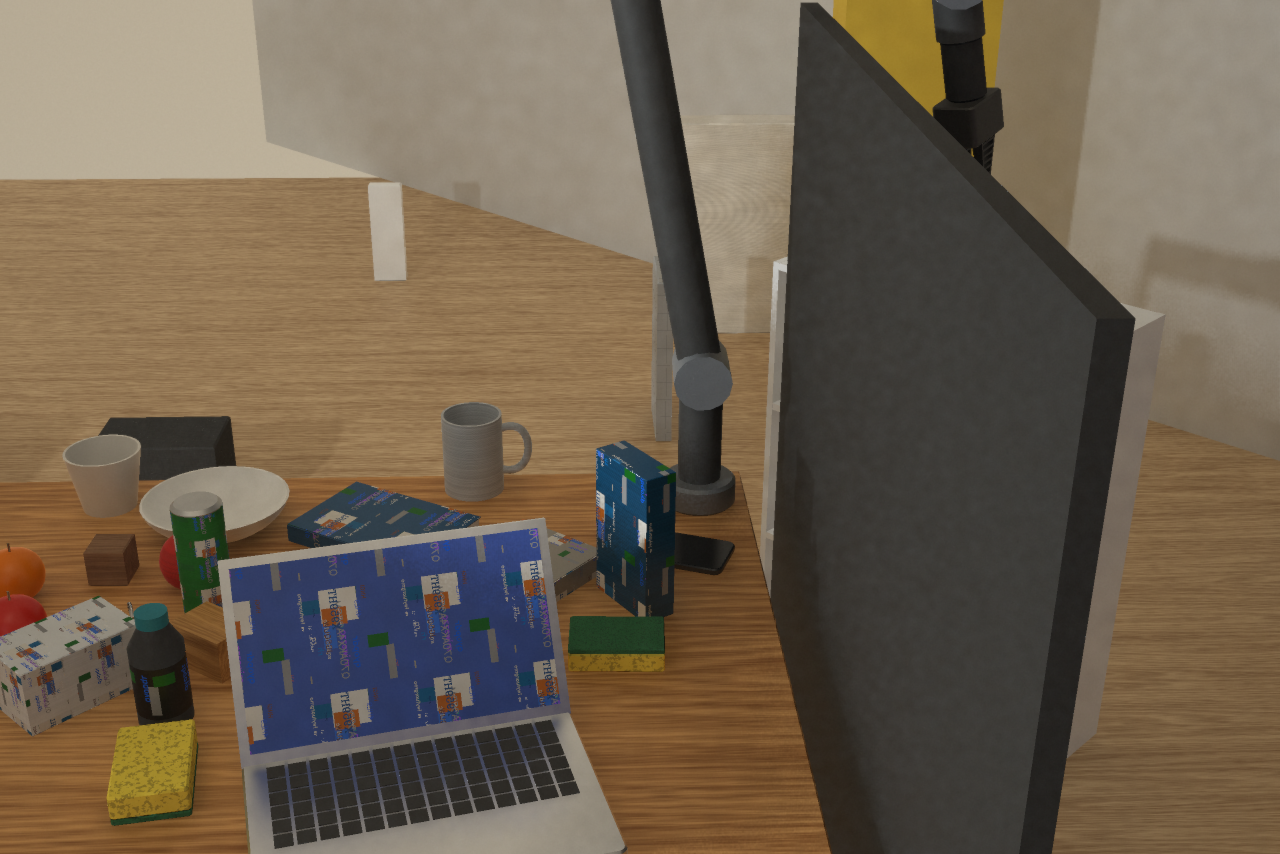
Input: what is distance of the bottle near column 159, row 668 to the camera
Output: Roughly 4.5 feet.
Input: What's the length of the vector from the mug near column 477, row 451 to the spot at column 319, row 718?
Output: Roughly 1.7 feet.
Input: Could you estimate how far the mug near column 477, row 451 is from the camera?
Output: Roughly 5.9 feet.
